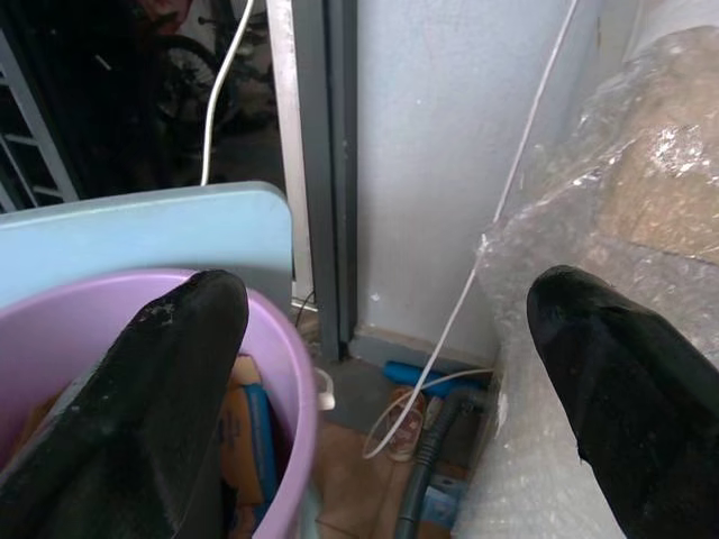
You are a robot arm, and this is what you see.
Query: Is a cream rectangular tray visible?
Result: no
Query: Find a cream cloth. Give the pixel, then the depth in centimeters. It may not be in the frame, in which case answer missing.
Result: missing
